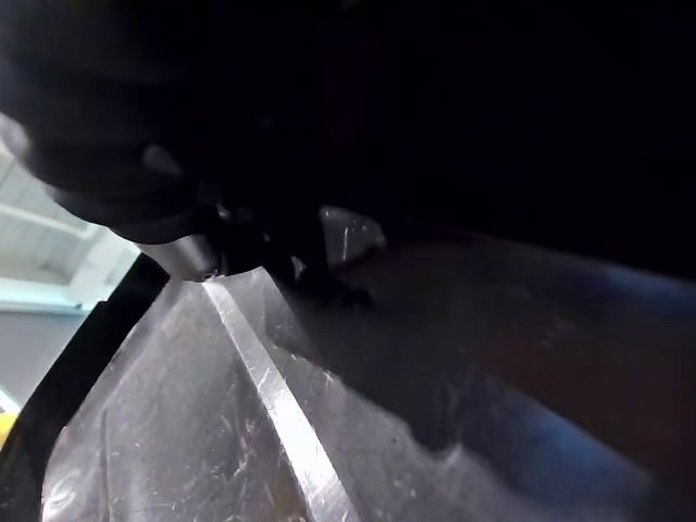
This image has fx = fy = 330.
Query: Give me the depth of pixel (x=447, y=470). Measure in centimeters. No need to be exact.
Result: Depth: 7 centimeters.
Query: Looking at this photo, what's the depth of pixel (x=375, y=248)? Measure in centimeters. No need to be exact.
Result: Approximately 10 centimeters.
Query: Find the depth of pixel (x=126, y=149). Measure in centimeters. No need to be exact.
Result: Maybe 6 centimeters.
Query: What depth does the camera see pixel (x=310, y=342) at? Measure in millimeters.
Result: Roughly 109 millimeters from the viewpoint.
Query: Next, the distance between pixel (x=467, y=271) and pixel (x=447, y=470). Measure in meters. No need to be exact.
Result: roughly 0.05 meters
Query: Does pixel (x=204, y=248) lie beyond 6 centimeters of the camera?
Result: yep
